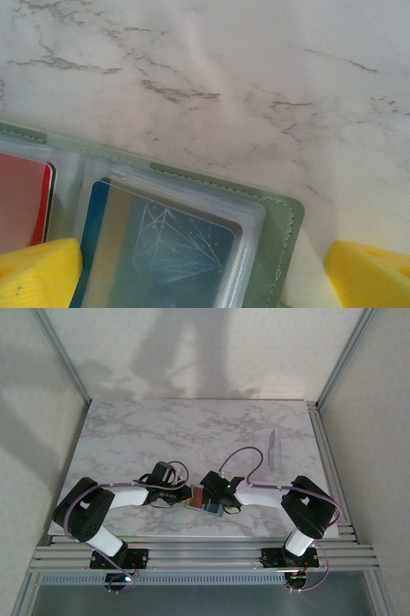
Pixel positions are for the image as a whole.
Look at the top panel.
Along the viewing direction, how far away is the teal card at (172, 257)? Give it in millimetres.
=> 88 mm.
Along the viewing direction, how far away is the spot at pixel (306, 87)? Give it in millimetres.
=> 88 mm.
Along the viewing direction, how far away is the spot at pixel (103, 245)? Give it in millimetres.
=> 91 mm.
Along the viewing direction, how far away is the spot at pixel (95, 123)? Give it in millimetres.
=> 99 mm.
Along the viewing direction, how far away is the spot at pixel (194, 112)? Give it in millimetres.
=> 94 mm.
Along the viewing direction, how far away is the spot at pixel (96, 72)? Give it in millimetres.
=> 97 mm.
